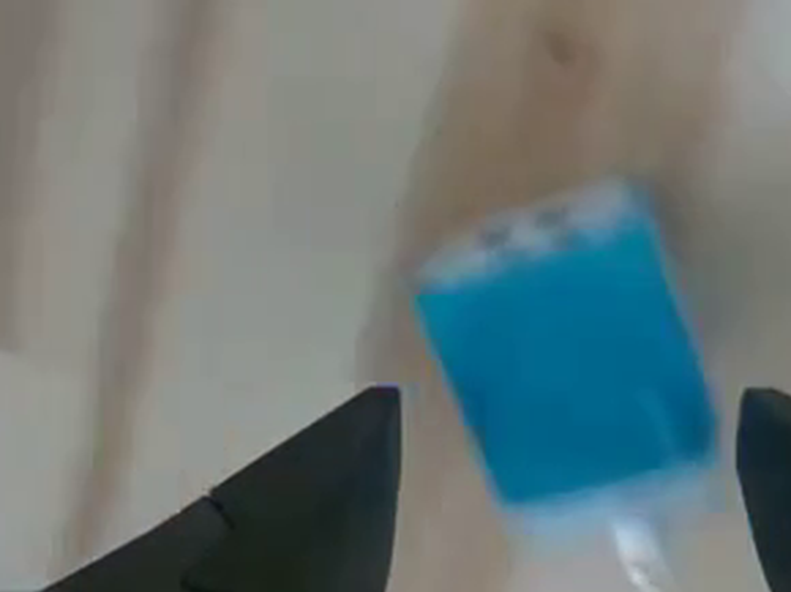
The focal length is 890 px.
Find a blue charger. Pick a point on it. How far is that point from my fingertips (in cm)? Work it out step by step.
Where the fingertips would meet: at (574, 419), depth ≈ 10.9 cm
Blue charger: at (568, 347), depth ≈ 11.2 cm
Ahead = object depth − fingertip depth = 11.2 − 10.9 = 0.3 cm
Right of the fingertips ≈ 0.0 cm
Down from the fingertips ≈ -0.9 cm
Total distance = √(ahead² + right² + down²) = √(0.3² + 0.0² + (-0.9)²) = 0.9 cm
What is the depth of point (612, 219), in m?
0.11
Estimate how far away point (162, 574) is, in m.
0.06
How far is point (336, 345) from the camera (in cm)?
15.0
